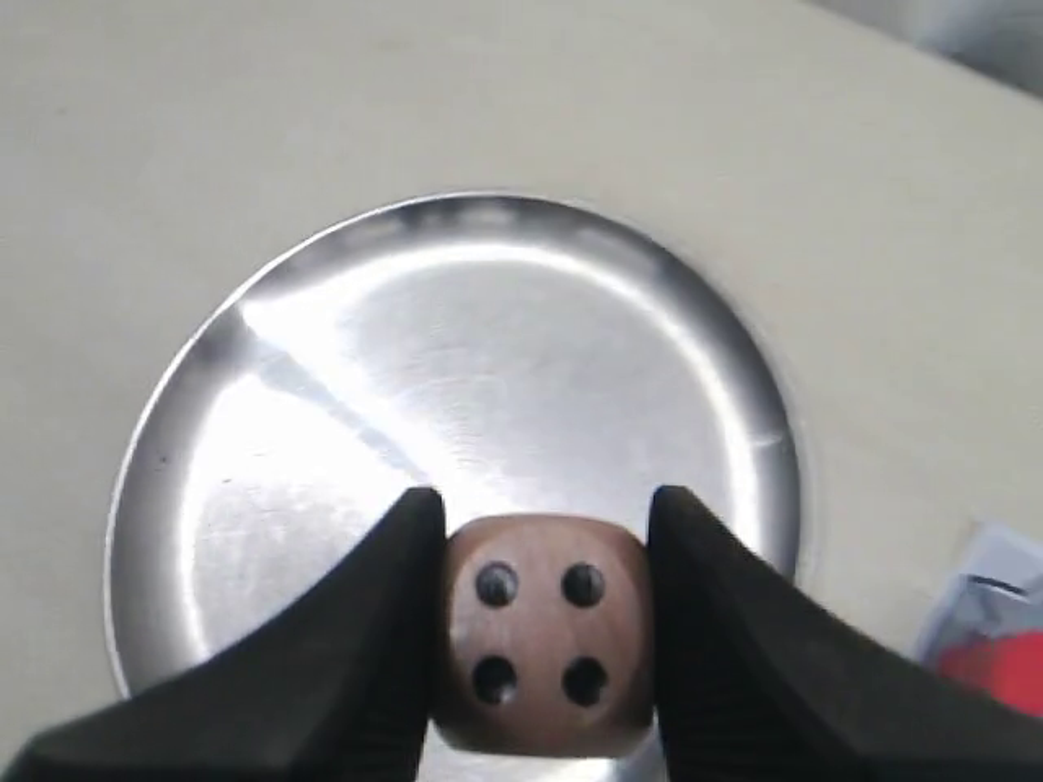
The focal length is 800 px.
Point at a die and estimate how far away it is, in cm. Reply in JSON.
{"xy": [545, 636], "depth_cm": 9.2}
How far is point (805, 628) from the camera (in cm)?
7.6
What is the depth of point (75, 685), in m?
0.292
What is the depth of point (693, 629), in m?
0.077
